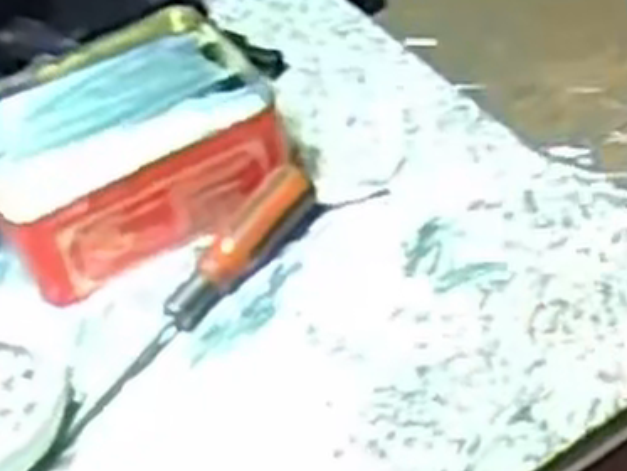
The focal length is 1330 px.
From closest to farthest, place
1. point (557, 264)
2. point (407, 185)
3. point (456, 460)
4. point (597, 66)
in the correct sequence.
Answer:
1. point (456, 460)
2. point (557, 264)
3. point (407, 185)
4. point (597, 66)

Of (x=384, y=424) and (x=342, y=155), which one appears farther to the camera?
(x=342, y=155)

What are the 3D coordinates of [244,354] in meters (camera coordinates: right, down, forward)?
(-0.026, 0.046, 0.534)

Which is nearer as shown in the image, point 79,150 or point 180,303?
point 180,303

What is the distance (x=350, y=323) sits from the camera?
20.51 inches

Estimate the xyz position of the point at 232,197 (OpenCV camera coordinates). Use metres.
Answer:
(-0.033, -0.016, 0.565)

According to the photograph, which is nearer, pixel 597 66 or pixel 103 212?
pixel 103 212

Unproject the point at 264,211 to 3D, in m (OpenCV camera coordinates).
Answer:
(-0.019, -0.010, 0.550)

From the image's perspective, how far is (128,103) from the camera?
0.607 meters

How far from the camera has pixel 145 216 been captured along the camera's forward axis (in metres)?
0.561

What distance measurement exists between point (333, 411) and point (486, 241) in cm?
10.1

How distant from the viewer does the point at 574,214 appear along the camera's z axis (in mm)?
540

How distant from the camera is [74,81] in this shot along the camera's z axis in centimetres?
61.1

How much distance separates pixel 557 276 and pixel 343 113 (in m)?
0.152

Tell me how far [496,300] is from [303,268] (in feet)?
0.267

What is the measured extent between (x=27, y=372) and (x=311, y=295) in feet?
0.364

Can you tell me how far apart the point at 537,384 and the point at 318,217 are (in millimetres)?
132

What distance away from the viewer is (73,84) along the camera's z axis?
0.611 m

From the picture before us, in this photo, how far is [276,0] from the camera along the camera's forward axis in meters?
0.706

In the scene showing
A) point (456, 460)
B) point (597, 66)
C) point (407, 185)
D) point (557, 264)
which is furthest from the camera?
point (597, 66)

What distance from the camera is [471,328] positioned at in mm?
511

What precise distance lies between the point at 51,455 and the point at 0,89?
0.192 metres

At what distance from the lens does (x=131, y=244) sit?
22.41 inches
